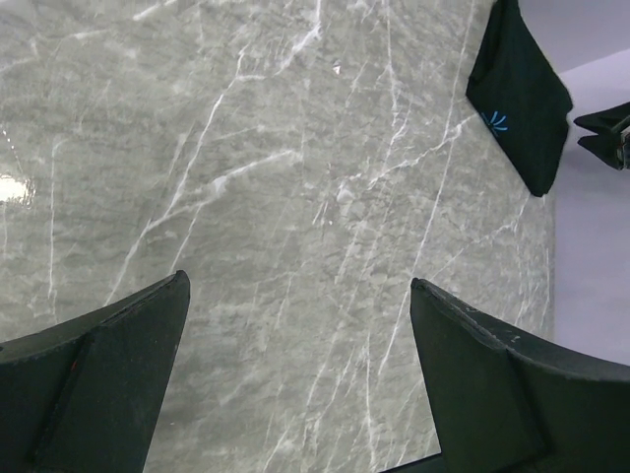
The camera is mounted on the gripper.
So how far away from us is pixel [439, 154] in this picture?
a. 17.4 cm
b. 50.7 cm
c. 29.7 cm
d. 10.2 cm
b
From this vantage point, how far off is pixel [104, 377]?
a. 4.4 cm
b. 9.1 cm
b
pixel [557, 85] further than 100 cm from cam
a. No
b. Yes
a
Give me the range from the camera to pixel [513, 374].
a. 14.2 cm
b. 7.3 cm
b
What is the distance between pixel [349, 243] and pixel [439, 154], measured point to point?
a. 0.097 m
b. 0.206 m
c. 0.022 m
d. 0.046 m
b
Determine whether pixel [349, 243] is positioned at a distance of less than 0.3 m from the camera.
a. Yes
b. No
b
